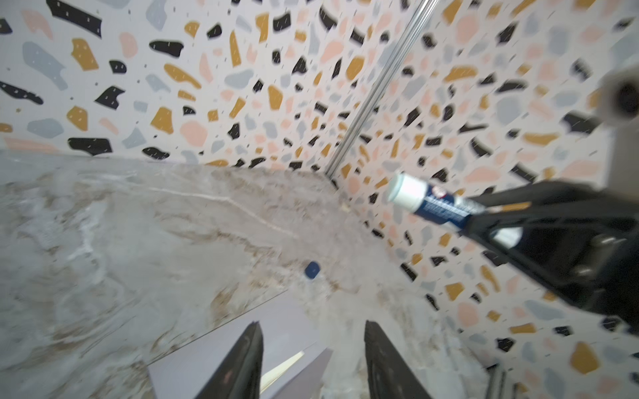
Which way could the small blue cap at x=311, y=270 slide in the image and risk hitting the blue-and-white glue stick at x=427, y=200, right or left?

Right

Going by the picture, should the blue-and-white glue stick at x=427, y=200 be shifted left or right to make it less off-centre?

Left

